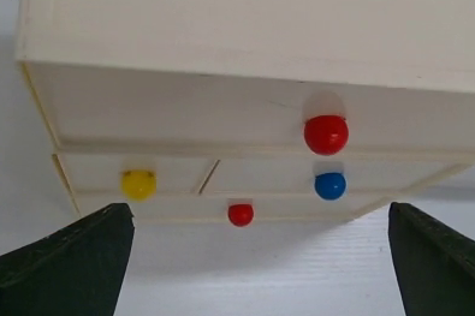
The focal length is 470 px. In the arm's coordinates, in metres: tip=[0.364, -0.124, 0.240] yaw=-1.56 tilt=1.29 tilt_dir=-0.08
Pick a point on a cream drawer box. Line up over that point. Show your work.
Cream drawer box: at (295, 12)
Where the gripper would land: (178, 294)
Error right in the picture ≈ 0.011 m
Error up in the picture ≈ 0.072 m
Picture right, in the arm's axes = (cos(yaw), sin(yaw)) = (cos(-1.56), sin(-1.56)) = (0.011, -1.000)
Picture up, in the arm's axes = (-sin(yaw), cos(yaw)) = (1.000, 0.011)
Move = error right × picture right + error up × picture up = 0.011 × (0.011, -1.000) + 0.072 × (1.000, 0.011) = (0.072, -0.010) m
New position = tip + move = (0.364, -0.124) + (0.072, -0.010) = (0.436, -0.134) m
Distance to move = √(0.072² + (-0.010)²) = 0.073 m
Lined up before moving (within 0.02 m)? 0.073 ≥ 0.02, so no
